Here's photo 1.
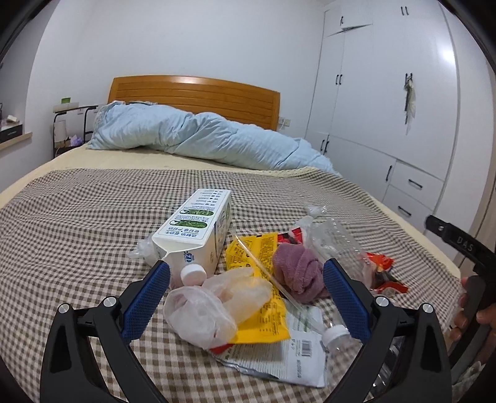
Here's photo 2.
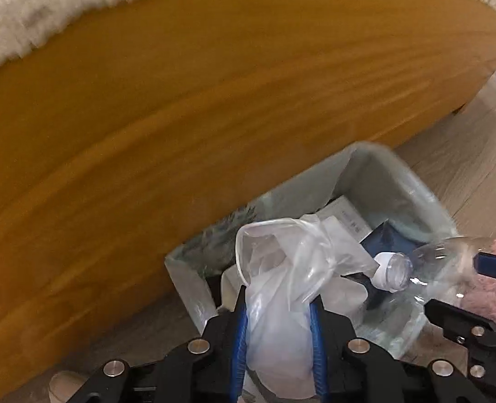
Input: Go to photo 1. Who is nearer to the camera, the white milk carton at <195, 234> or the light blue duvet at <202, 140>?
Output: The white milk carton.
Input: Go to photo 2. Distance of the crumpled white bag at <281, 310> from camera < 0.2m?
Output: Yep.
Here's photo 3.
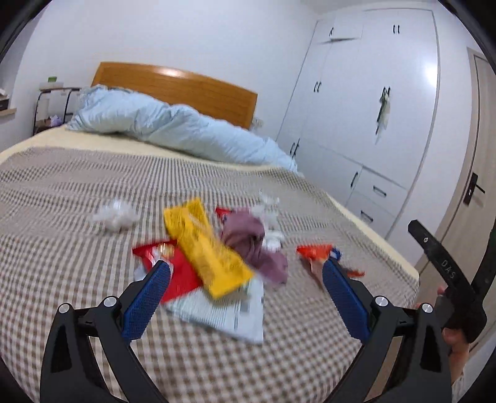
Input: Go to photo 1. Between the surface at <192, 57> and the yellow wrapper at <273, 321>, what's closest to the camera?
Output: The yellow wrapper at <273, 321>.
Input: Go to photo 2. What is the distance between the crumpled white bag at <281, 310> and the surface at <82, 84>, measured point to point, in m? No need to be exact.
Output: 0.11m.
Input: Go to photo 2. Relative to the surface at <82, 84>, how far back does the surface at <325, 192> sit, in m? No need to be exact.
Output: 0.26m.
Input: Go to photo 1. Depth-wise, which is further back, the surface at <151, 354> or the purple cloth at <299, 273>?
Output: The purple cloth at <299, 273>.
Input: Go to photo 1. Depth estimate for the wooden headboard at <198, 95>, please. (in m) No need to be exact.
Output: 1.56m.
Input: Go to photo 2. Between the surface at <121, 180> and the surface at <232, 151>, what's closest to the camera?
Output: The surface at <121, 180>.
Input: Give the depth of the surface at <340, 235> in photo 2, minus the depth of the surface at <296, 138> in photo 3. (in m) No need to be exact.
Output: -1.80m.
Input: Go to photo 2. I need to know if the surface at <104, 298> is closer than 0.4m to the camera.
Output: Yep.
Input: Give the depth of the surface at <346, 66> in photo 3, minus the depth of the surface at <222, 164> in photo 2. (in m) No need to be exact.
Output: 1.09m.
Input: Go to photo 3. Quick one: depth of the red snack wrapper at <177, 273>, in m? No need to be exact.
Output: 0.22m.
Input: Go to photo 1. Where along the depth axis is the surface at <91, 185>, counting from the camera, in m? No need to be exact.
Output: 0.42m.
